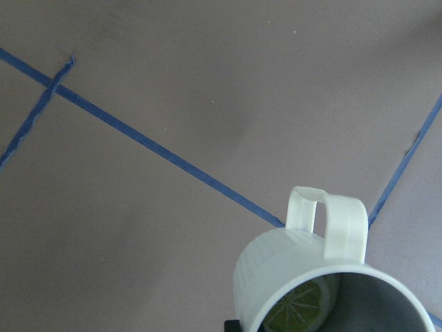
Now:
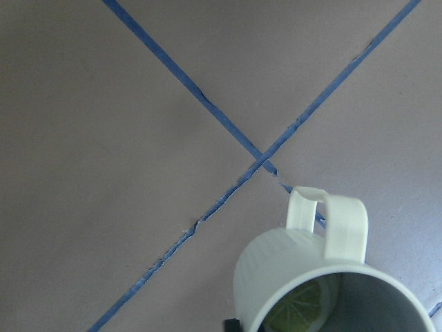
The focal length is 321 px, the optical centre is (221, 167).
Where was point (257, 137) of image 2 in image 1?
hidden
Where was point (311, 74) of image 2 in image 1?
[373, 178]
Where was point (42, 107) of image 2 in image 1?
[148, 273]
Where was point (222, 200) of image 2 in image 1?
hidden
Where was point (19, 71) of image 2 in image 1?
[125, 248]
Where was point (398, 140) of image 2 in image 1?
out of view
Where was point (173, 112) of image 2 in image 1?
hidden
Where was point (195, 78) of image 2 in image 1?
[272, 211]
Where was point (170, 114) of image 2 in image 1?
hidden
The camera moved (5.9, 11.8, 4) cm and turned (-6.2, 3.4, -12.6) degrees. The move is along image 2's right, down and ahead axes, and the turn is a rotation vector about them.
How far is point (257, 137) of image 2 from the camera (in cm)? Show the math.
Match in image 1: hidden, so can't triangulate
Depth ≈ 38.4 cm
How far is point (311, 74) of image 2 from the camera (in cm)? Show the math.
Match in image 1: (373, 178)
Lens distortion: small
Corrected for the turn = (373, 178) rotated by (6.2, -3.4, 12.6) degrees = (348, 174)
Disparity in y = 174 - 74 = 100 px
Pixels from centre = 174 - 167 = 7 px
Depth = (focal length * move down - pixels from centre * move ahead) / disparity = (321 * 11.8 - 7 * 4) / 100 = (3787.8 - 28) / 100 = 3759.8 / 100 = 37.6 cm
